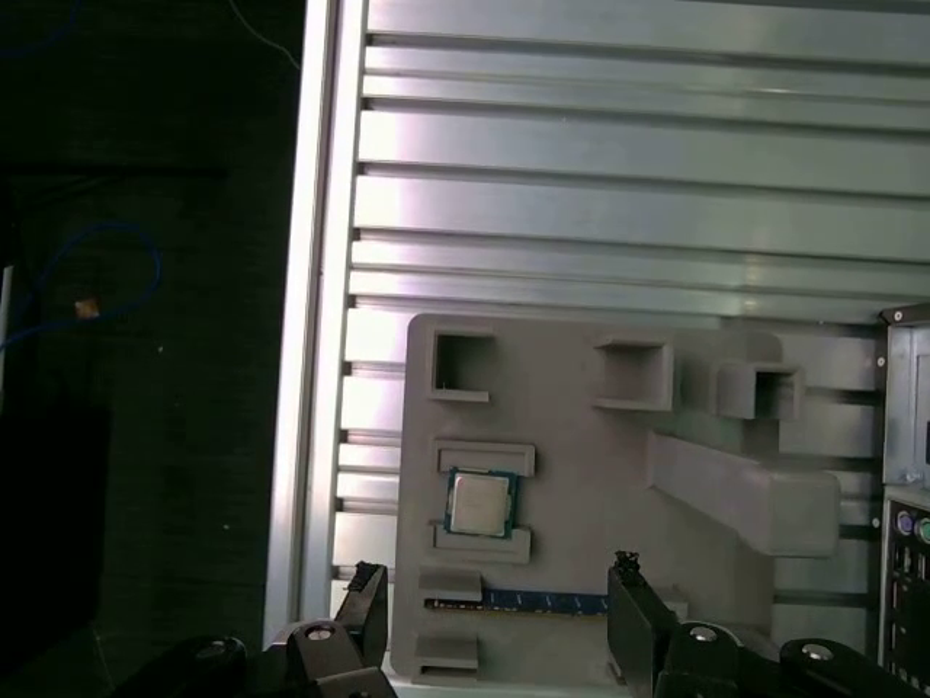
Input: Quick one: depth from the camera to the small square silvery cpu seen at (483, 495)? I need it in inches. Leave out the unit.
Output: 12.5
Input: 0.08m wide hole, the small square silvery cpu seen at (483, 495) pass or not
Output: Yep
